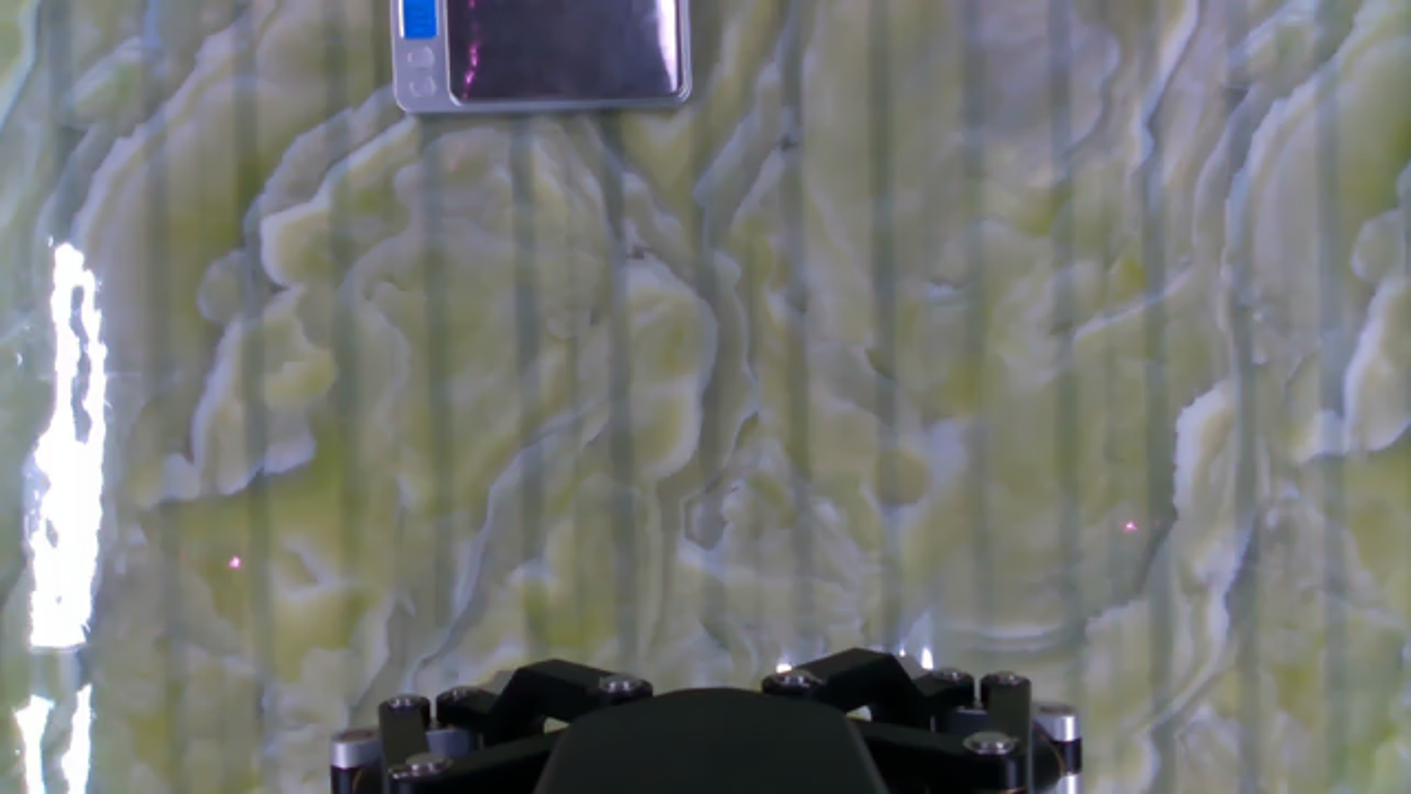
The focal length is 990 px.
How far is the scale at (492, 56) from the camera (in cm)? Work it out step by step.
Actual size ~ 12.7 cm
Edge pixels: (395, 57), (688, 57)
Size in pixels = 688 - 395 = 293 px
Distance from the camera = focal length * actual size / size in pixels = 990 * 12.7 / 293 = 42.9 cm
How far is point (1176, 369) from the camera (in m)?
0.451
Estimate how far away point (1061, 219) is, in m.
0.449
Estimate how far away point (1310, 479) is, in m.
0.453
